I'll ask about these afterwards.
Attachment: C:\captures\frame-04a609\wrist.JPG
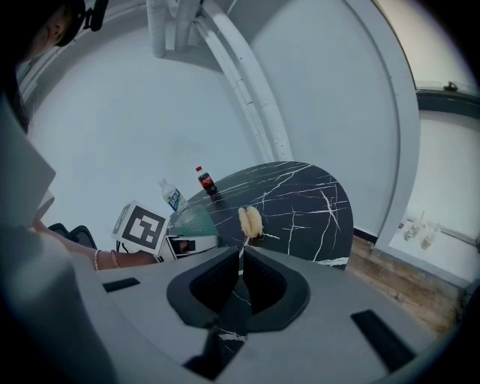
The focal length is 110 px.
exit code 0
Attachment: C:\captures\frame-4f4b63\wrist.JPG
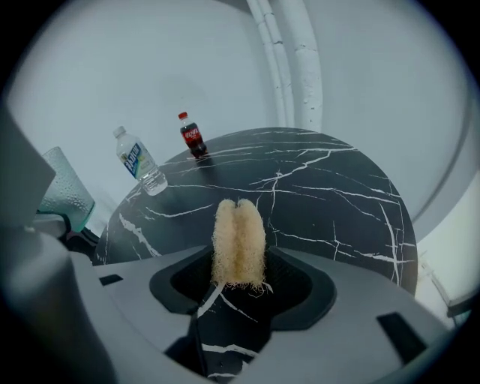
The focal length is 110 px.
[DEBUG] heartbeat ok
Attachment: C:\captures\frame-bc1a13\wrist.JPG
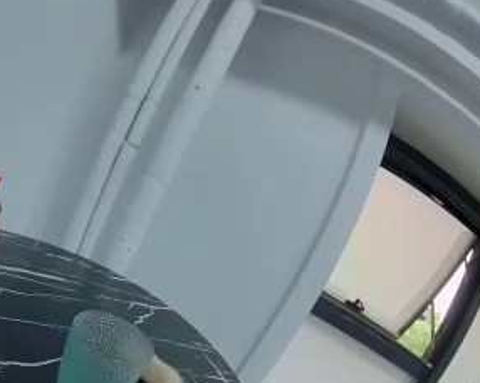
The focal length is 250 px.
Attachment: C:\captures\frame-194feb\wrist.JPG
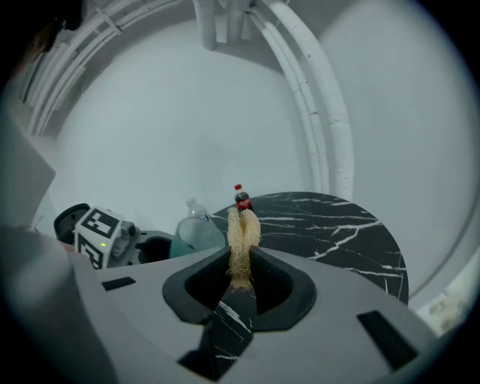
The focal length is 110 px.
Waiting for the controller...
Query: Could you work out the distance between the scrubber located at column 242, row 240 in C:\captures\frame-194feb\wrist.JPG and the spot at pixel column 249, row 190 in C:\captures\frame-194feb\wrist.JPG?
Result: The distance is about 0.758 m.
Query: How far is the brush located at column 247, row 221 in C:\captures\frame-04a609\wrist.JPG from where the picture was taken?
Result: About 0.246 m from the camera.
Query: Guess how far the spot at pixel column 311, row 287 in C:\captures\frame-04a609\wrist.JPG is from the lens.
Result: Close to 0.042 m.
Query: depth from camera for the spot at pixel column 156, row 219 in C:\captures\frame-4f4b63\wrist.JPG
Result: Approximately 0.193 m.
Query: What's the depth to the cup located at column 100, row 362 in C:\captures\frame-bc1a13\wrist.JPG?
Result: I'd say 0.137 m.
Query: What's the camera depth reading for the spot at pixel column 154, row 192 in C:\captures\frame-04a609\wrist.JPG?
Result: Its depth is about 0.770 m.
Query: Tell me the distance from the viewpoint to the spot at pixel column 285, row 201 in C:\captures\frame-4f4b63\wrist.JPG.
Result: Approximately 0.151 m.
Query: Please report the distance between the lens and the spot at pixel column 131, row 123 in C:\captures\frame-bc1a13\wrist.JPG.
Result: Close to 0.792 m.
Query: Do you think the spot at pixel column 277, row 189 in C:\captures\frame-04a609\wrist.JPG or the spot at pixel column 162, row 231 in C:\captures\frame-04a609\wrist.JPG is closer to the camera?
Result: The spot at pixel column 162, row 231 in C:\captures\frame-04a609\wrist.JPG, it seems.
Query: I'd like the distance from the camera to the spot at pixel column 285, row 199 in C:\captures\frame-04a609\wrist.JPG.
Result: Maybe 0.304 m.
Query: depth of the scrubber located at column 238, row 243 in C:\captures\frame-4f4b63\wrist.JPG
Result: Estimated at 0.099 m.
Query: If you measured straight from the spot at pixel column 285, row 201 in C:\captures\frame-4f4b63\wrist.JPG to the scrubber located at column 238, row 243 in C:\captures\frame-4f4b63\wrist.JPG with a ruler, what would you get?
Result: Around 0.089 m, point to point.
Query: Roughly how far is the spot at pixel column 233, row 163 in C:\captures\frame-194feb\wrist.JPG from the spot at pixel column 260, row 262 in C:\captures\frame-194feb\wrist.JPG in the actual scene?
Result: About 0.764 m.
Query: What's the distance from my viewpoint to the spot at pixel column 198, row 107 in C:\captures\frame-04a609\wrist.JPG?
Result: That's 0.768 m.
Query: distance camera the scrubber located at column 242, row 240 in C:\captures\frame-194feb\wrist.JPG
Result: I'd say 0.108 m.
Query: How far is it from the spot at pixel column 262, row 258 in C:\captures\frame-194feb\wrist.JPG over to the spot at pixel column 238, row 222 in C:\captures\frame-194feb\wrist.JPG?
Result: Just about 0.047 m.
